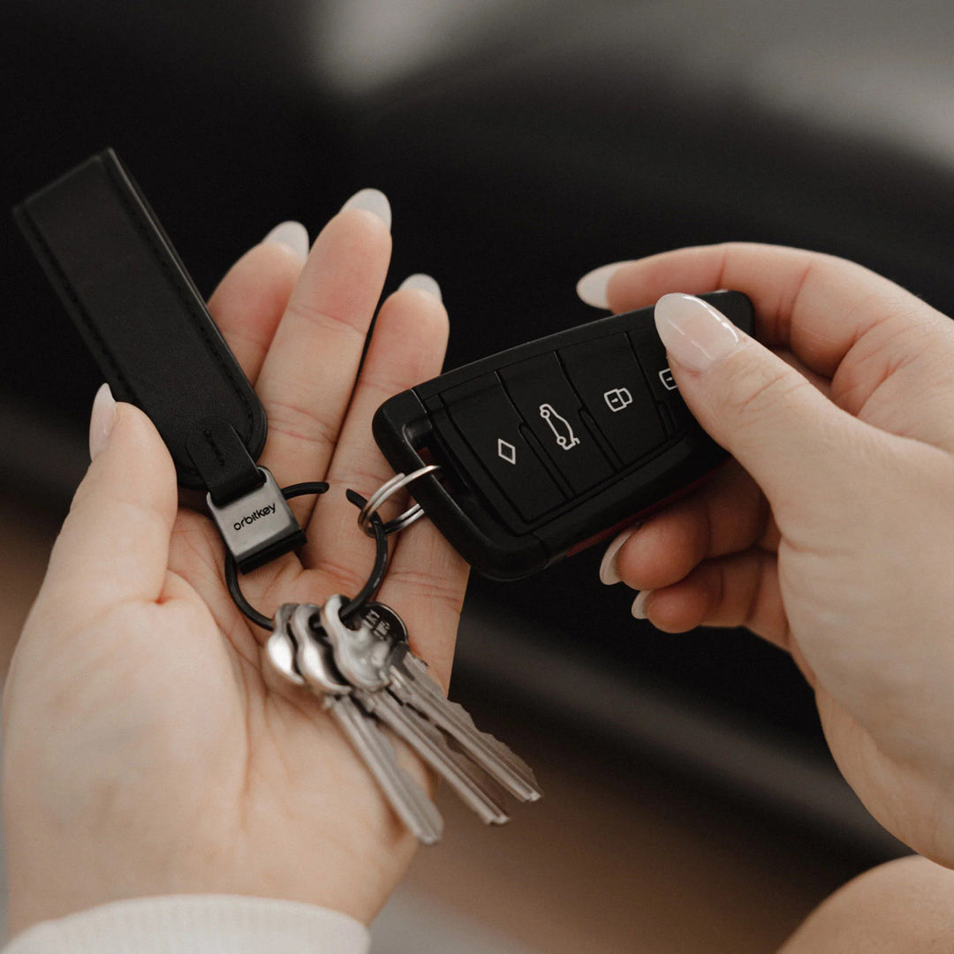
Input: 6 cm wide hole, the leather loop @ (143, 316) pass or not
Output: yes
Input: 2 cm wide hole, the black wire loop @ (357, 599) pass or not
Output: no
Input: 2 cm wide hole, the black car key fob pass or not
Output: no
